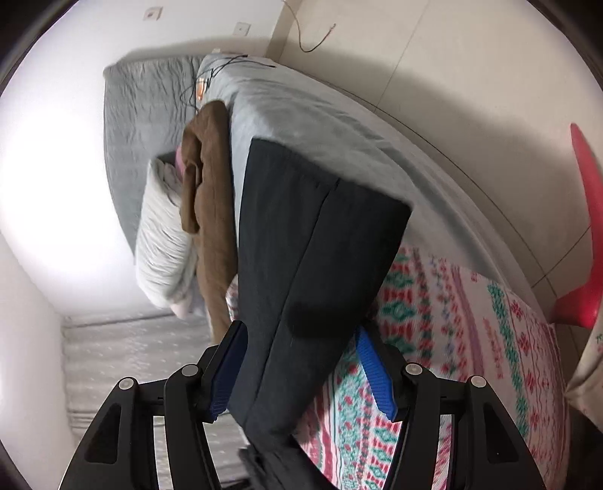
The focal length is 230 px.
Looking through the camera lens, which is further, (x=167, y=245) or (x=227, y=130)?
(x=167, y=245)

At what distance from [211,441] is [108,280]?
1.975 meters

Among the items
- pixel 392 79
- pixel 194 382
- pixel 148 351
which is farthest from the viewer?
pixel 148 351

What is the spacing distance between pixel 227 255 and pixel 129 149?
1.358m

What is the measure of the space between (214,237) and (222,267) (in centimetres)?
4.9

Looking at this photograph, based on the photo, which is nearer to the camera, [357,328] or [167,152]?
[357,328]

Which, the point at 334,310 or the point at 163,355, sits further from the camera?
the point at 163,355

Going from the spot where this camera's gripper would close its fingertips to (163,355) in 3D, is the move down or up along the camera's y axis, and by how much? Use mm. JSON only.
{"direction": "down", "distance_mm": 1006}

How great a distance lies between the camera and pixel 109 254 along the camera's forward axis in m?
1.610

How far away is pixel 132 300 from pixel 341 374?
292.6 centimetres

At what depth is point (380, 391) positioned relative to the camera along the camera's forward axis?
0.077 meters

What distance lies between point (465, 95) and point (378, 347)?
0.561 metres

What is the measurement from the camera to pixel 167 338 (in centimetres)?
225.3

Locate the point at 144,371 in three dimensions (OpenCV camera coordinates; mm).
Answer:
(-1756, 1203, 1925)

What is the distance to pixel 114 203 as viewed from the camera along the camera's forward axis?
49.49 inches

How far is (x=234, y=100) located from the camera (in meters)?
0.328

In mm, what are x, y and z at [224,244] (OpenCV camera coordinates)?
(-121, -28, 341)

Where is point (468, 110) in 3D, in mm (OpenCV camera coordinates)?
(355, -328, 321)

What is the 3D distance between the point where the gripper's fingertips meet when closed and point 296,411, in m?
0.078

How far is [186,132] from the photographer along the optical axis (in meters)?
0.369

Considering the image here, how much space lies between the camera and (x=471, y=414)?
48mm

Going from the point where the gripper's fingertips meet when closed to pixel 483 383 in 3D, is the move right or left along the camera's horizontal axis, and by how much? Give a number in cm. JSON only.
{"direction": "right", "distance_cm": 6.6}

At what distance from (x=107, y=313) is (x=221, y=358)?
3.216 metres

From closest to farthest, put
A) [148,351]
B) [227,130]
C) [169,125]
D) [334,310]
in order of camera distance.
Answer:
[334,310]
[227,130]
[169,125]
[148,351]

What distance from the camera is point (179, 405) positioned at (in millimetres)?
53

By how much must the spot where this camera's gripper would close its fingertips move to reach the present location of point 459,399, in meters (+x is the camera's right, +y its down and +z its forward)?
(0.055, 0.013, -0.070)

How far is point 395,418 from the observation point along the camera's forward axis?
0.060 meters
